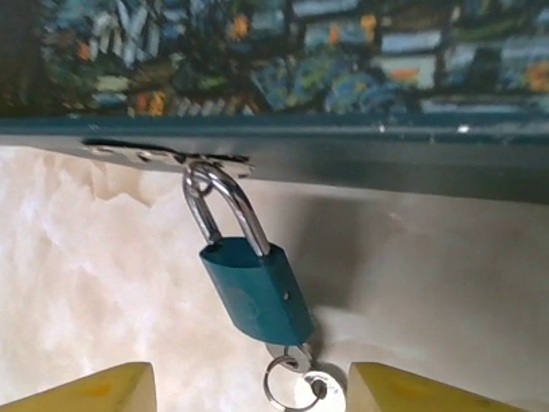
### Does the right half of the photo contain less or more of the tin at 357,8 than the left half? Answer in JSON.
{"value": "more"}

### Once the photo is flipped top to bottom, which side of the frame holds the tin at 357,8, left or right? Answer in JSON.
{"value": "right"}

